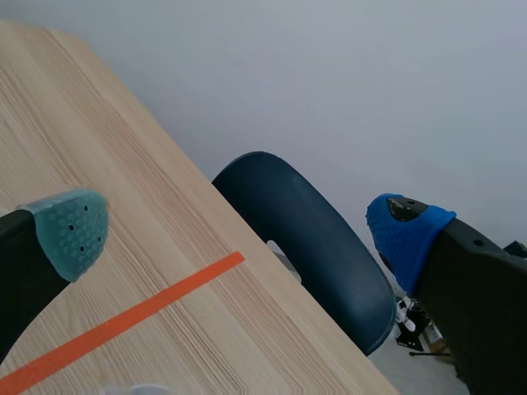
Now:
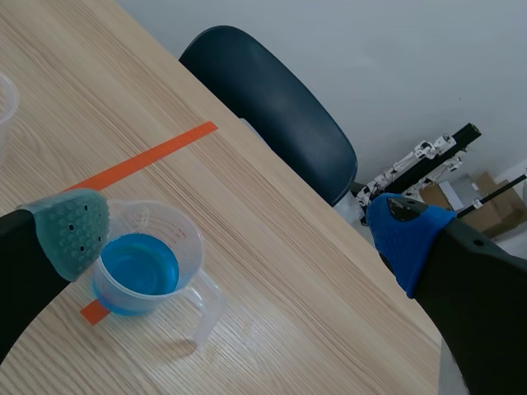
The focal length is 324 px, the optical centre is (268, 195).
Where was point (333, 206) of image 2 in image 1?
[368, 354]
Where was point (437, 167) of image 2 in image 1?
hidden
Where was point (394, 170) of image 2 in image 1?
hidden
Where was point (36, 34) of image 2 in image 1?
[82, 164]
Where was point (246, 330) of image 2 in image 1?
out of view
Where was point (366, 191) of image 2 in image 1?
[403, 306]
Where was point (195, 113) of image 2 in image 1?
[223, 242]
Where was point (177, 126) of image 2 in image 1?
[202, 258]
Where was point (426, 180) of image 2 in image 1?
hidden
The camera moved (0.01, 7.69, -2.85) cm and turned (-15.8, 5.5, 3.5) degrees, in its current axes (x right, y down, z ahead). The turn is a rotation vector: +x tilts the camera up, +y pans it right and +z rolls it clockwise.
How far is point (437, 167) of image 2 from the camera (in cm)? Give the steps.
Match in image 1: hidden, so can't triangulate
Estimated depth ≈ 172.4 cm
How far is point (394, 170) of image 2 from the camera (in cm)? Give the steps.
Match in image 1: hidden, so can't triangulate
Estimated depth ≈ 179.1 cm
